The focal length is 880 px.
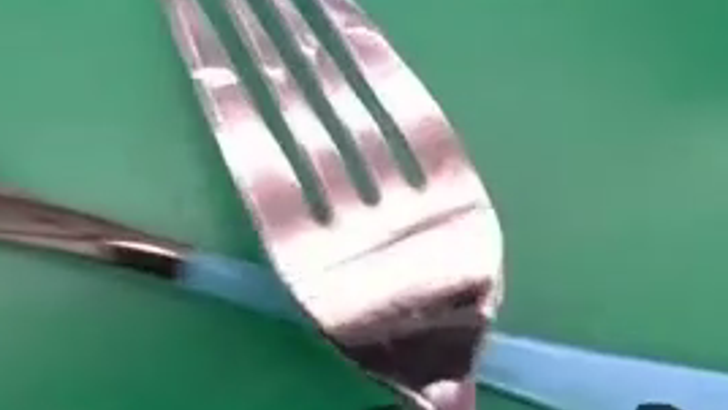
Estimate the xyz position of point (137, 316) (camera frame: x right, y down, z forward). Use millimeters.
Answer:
(-29, 14, 114)

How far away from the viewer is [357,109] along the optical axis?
120 mm

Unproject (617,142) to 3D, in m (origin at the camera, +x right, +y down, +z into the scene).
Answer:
(0.039, -0.010, 0.134)

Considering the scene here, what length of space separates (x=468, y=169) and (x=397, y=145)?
0.010m

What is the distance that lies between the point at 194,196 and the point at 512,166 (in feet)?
0.149

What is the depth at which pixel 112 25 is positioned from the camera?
0.391 feet

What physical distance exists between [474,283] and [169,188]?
1.63 inches

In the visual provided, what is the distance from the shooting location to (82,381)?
111mm

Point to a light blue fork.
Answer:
[653, 386]

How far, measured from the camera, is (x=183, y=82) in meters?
0.120

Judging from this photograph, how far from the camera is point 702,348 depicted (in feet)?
0.433

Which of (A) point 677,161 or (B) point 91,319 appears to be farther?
(A) point 677,161

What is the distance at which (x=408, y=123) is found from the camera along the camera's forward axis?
121 millimetres

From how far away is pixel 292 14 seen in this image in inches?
4.86

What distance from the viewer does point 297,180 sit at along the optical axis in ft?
0.379

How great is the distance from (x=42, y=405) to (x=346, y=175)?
0.156 ft

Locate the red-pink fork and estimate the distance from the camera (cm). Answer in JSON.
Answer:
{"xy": [433, 313], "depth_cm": 11.4}
